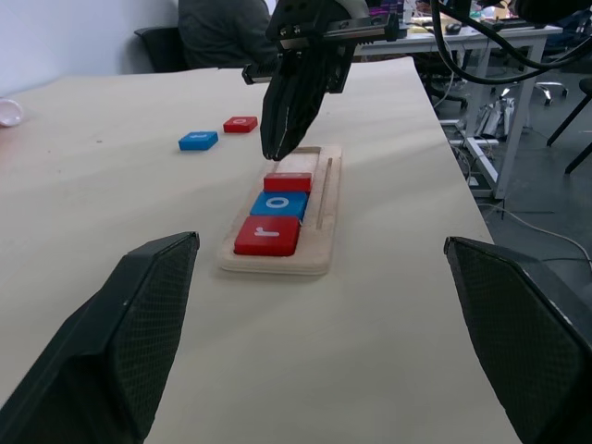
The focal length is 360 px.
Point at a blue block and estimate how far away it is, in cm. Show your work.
Position in the image: (202, 141)
Edges: (178, 141), (217, 141)
Size in the image = 217 - 178 = 39 px
True size ≈ 3.8 cm
Depth = focal length * true size / size in the image = 360 * 3.8 / 39 = 35.1 cm
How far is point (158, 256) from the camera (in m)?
0.075
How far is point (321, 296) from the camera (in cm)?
17.6
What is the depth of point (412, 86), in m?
0.503
